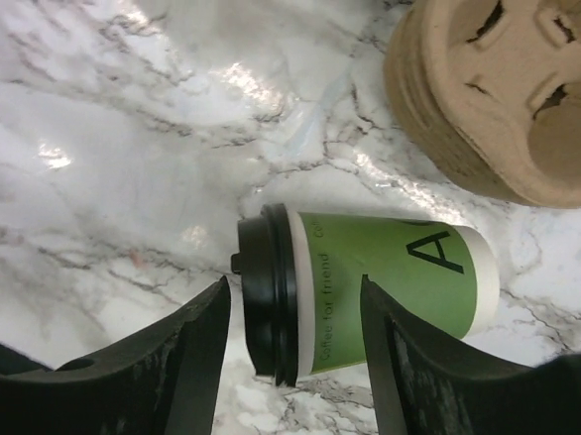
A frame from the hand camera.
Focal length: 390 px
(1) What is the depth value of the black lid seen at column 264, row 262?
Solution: 15.5cm
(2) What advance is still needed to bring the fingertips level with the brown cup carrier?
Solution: 8.1cm
